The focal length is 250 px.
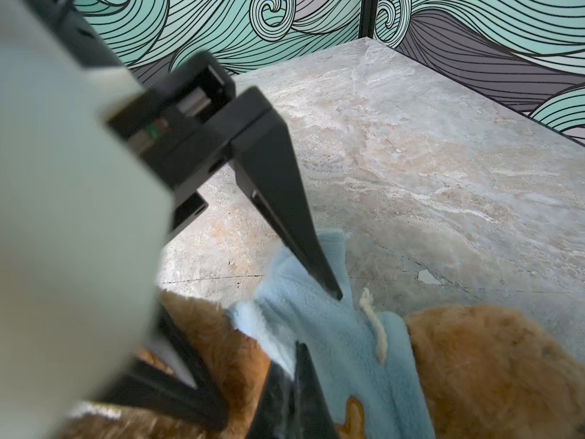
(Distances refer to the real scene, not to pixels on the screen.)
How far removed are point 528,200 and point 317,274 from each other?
13.17 inches

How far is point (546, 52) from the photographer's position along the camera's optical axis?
0.373m

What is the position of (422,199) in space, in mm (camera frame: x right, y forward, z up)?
(162, 309, 24)

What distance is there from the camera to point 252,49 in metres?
0.594

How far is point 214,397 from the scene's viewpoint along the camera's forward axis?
10.3 cm

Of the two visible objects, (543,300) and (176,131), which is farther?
(543,300)

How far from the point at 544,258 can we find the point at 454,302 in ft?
0.362

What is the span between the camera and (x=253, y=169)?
0.271 feet

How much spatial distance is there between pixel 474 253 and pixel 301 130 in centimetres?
29.5

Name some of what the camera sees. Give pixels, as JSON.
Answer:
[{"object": "garment", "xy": [347, 342]}, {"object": "white cord", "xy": [373, 323]}]

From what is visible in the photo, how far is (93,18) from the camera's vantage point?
1.489 ft

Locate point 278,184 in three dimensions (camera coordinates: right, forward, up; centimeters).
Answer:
(-0.5, 8.7, 1.1)

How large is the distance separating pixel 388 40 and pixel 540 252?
1.946ft

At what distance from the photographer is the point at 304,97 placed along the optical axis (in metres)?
0.483

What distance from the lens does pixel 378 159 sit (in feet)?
1.180

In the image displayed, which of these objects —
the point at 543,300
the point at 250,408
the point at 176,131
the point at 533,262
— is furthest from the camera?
the point at 533,262

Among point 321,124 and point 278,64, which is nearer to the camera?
point 321,124

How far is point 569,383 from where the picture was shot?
0.100 meters
